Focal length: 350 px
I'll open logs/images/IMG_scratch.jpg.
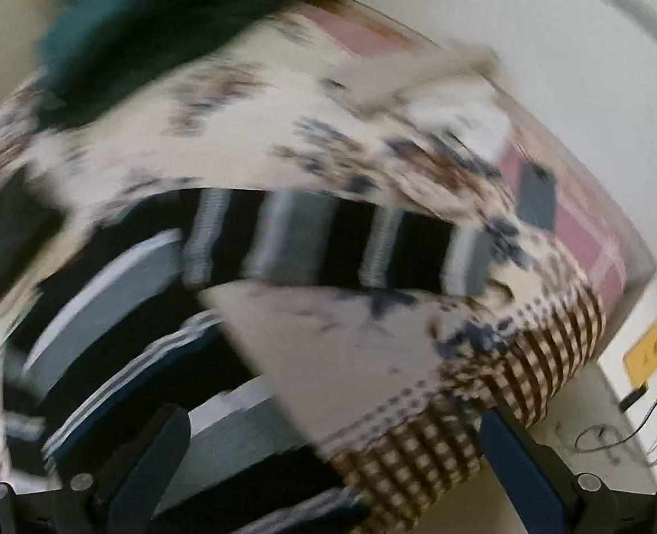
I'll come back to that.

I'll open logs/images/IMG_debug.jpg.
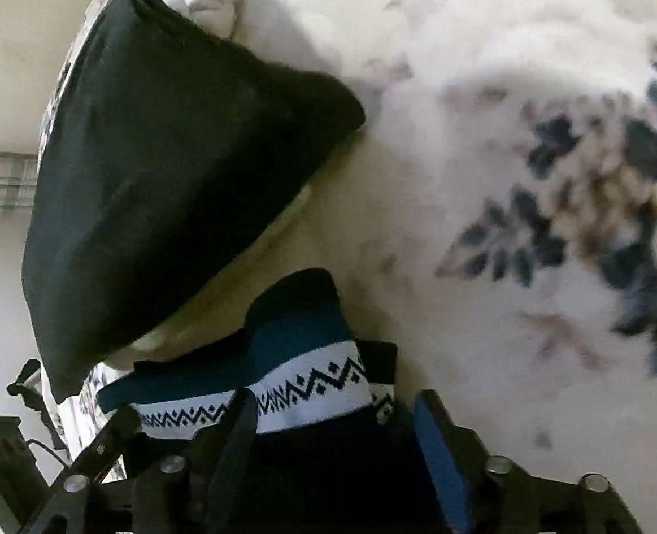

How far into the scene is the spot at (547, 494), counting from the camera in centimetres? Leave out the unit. 5.7
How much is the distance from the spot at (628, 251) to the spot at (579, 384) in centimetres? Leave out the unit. 4.7
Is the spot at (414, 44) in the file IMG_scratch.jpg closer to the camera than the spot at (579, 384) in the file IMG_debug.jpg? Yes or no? No
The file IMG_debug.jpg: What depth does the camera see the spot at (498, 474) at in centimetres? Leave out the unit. 6.1
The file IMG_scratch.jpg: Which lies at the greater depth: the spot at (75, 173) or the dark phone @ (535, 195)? spot at (75, 173)
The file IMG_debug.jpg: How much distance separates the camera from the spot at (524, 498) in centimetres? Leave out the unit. 5.2
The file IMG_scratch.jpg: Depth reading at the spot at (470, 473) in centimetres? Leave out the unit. 34.4
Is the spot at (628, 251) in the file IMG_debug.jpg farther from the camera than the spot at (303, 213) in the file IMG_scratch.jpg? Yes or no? No
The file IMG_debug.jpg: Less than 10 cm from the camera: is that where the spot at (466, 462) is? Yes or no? Yes
